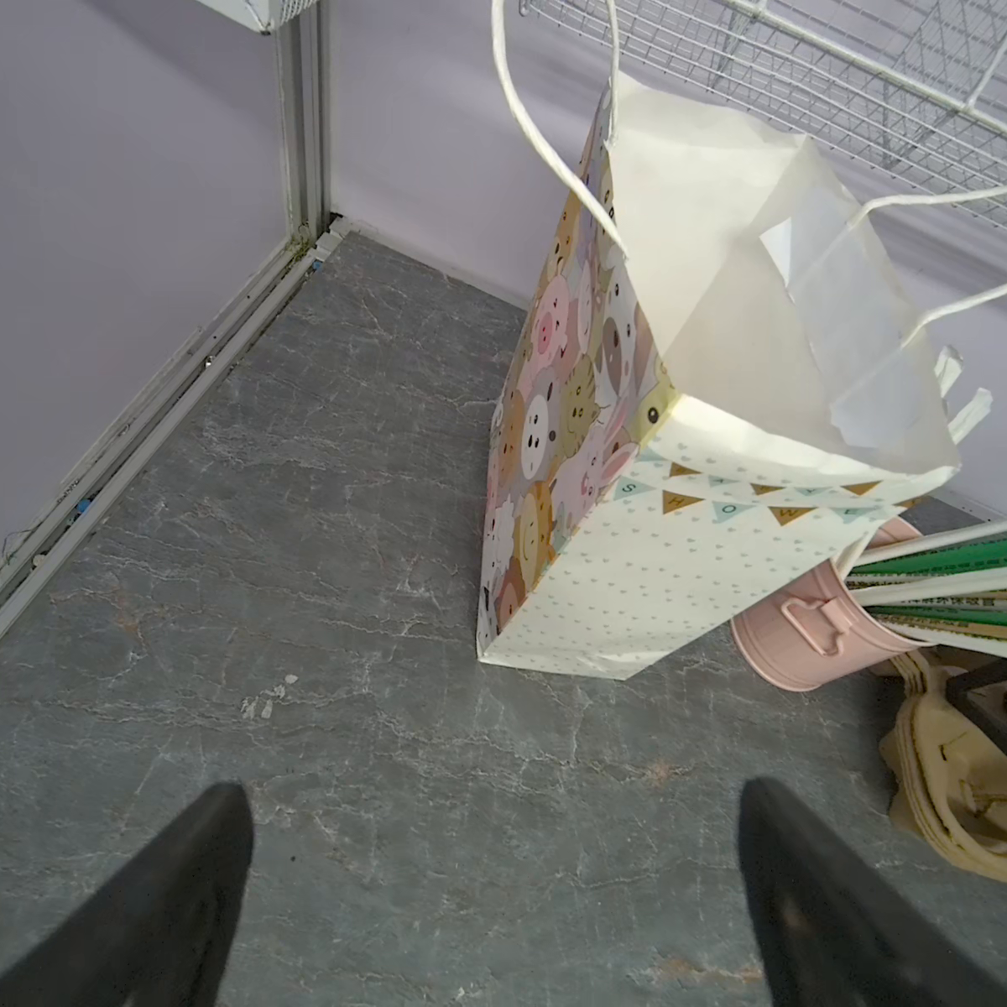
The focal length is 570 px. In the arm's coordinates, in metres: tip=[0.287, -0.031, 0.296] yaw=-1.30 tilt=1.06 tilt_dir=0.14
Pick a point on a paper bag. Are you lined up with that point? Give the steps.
Paper bag: at (669, 568)
Spot straight below the gripper: (360, 876)
Offset right in the image: about 0.122 m
Offset up in the image: about 0.113 m
Image right, in the arm's axes = (cos(yaw), sin(yaw)) = (cos(-1.30), sin(-1.30)) = (0.267, -0.964)
Image up, in the arm's axes = (-sin(yaw), cos(yaw)) = (0.964, 0.267)
Move = offset right * image right + offset up * image up = 0.122 * (0.267, -0.964) + 0.113 * (0.964, 0.267) = (0.142, -0.087) m
Goal = tip + move = (0.287, -0.031) + (0.142, -0.087) = (0.429, -0.118) m
Distance to move = sqrt(0.142^2 + (-0.087)^2) = 0.167 m
Lined up (within 0.02 m)? 0.167 >= 0.02, so no
